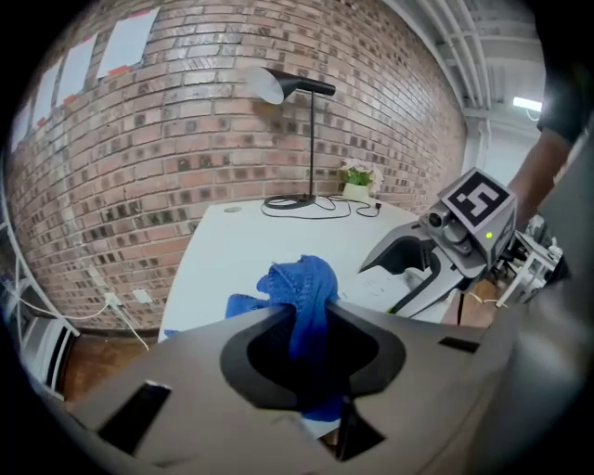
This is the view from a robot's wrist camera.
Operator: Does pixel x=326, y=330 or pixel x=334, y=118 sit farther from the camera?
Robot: Pixel x=334, y=118.
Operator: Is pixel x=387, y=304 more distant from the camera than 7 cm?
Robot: Yes.
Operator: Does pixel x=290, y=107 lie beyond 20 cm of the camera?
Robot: Yes.
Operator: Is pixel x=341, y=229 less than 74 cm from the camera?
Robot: Yes.
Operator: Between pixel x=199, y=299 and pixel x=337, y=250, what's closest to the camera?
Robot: Pixel x=199, y=299.
